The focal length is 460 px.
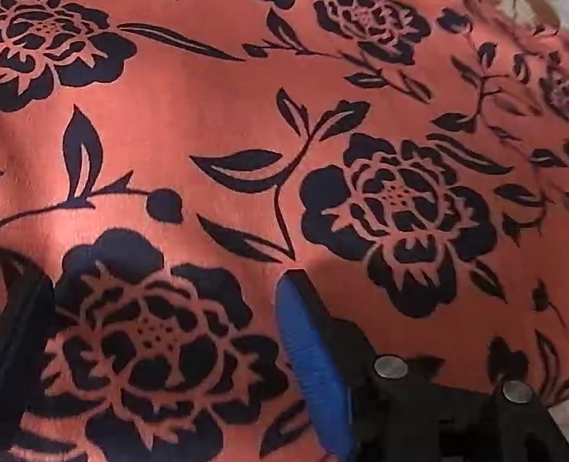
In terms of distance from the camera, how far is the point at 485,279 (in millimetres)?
159

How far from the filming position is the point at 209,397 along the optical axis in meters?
0.122

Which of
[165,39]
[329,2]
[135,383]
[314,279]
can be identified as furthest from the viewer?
[329,2]

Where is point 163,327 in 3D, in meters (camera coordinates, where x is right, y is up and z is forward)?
(-0.033, -0.028, 0.126)

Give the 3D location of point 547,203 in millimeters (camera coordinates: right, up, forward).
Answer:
(127, 7, 193)

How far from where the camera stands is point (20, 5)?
0.514 ft

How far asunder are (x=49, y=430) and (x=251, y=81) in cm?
13.9

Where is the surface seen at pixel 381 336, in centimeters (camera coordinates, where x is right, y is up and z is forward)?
(3.1, -3.3, 13.9)

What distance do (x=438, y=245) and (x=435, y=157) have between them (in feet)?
0.142

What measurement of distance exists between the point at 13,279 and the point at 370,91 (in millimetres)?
161

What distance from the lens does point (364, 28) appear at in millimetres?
227

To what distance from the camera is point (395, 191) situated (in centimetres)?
16.8

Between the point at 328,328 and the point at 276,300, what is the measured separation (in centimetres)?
2.9

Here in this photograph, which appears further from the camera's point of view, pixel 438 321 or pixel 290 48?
pixel 290 48

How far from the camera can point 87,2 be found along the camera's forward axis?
0.171 meters

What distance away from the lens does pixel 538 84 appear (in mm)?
268

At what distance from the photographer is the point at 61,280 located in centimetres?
12.2

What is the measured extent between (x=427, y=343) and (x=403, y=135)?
8.7 cm

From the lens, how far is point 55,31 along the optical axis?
150 mm

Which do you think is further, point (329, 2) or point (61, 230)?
point (329, 2)

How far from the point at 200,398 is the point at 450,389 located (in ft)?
0.224

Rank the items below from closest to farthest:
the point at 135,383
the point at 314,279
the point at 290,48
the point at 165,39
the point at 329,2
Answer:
the point at 135,383, the point at 314,279, the point at 165,39, the point at 290,48, the point at 329,2
